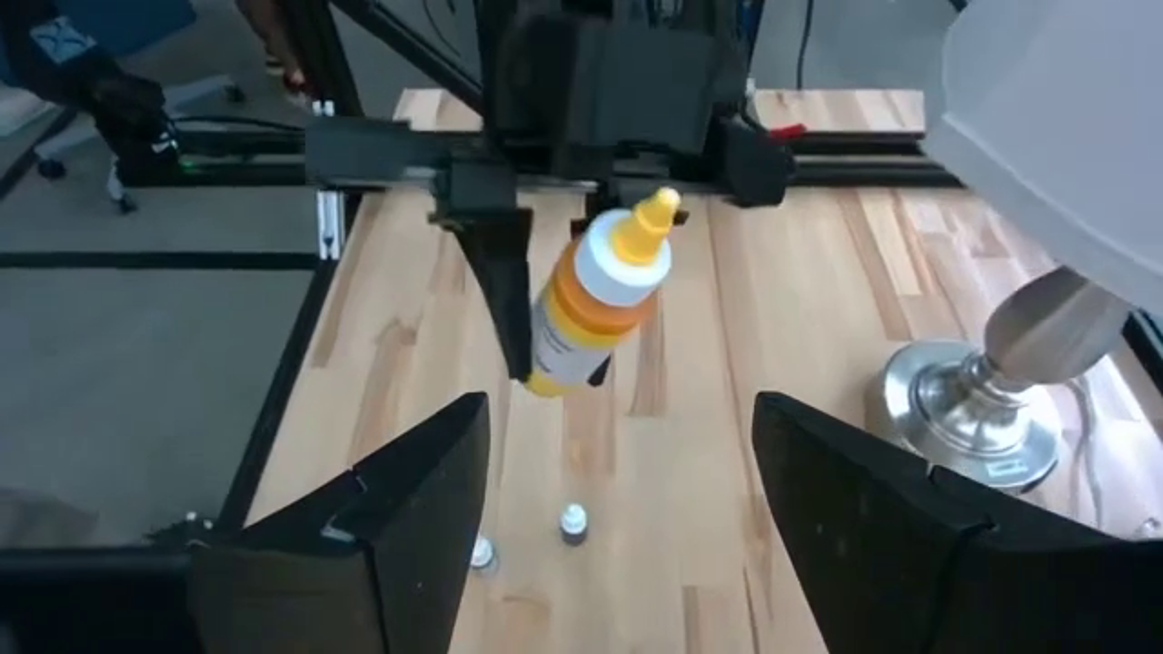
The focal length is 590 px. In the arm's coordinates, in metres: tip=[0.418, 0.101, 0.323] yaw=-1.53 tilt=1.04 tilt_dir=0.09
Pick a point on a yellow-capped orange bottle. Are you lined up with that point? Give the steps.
Yellow-capped orange bottle: pixel (595, 300)
Spot straight below the gripper: below the image
Gap right in the image ≈ -0.008 m
Gap up in the image ≈ 0.063 m
Image right, in the arm's axes = (cos(yaw), sin(yaw)) = (cos(-1.53), sin(-1.53)) = (0.041, -0.999)
Image up, in the arm's axes = (-sin(yaw), cos(yaw)) = (0.999, 0.041)
Move = gap right × image right + gap up × image up = -0.008 × (0.041, -0.999) + 0.063 × (0.999, 0.041) = (0.063, 0.011) m
New position = tip + move = (0.418, 0.101) + (0.063, 0.011) = (0.481, 0.112) m
Distance to move = √(0.063² + 0.011²) = 0.064 m
Lined up (within 0.02 m)? 0.064 ≥ 0.02, so no
